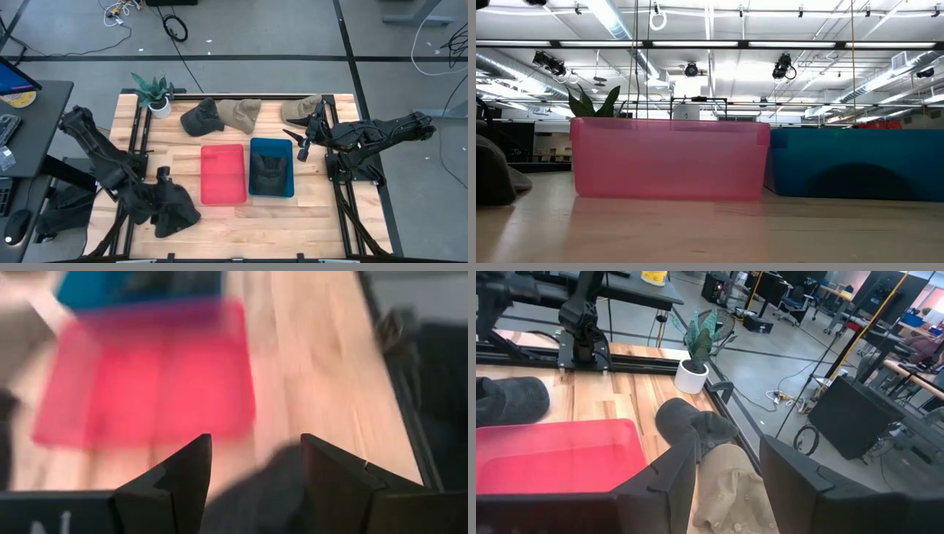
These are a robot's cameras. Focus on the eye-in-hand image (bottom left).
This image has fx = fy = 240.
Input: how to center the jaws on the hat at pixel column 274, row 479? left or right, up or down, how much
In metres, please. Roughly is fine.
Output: right by 0.04 meters and down by 0.14 meters
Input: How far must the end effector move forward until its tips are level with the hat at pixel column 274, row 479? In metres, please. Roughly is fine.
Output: 0.16 meters
